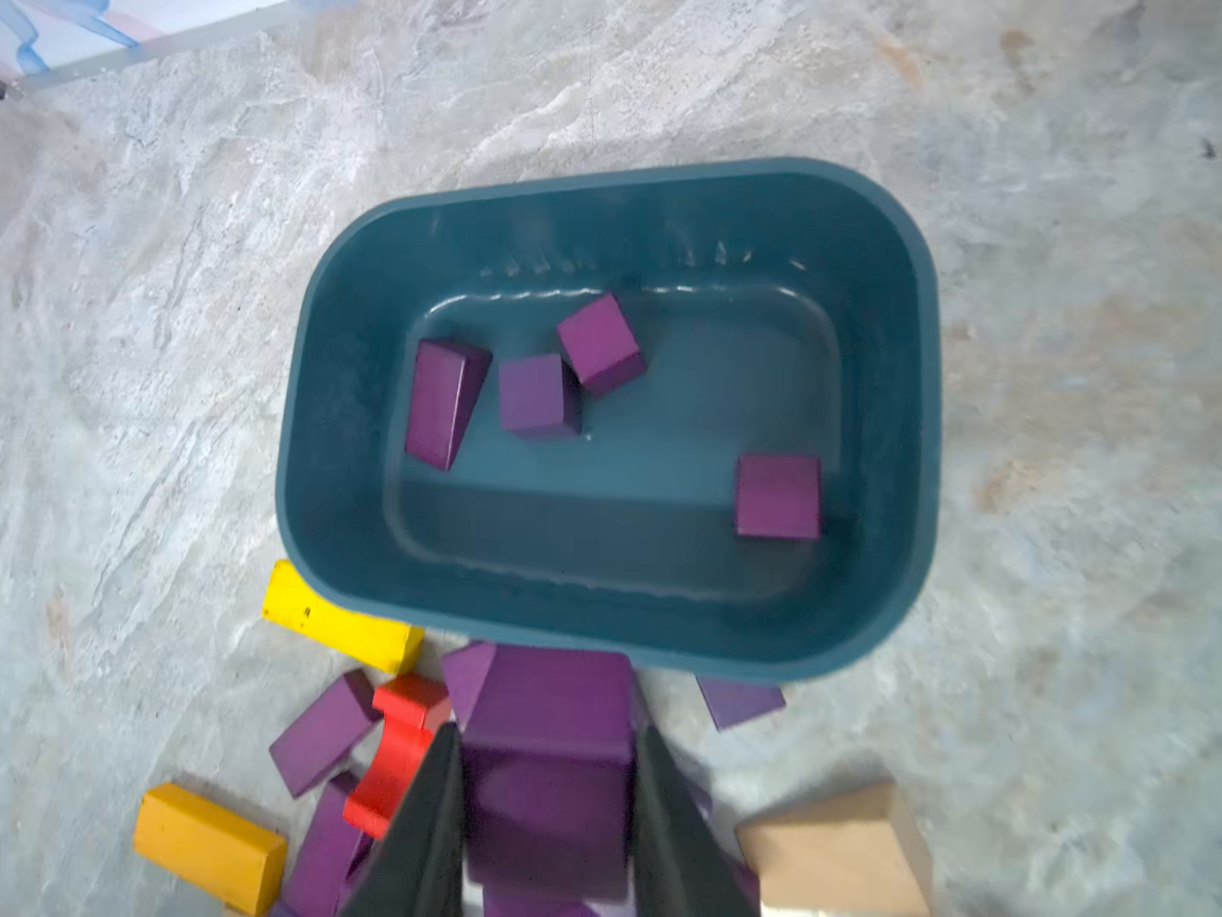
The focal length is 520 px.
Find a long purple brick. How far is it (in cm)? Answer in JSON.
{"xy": [341, 717], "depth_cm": 24.9}
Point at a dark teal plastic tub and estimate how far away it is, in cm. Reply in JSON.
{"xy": [768, 269], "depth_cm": 21.7}
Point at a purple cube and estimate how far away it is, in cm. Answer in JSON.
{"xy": [595, 332], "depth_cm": 21.6}
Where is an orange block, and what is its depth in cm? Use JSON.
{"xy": [371, 807], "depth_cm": 22.2}
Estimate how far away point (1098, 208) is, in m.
0.197
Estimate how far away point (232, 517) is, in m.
0.296
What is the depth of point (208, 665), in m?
0.285
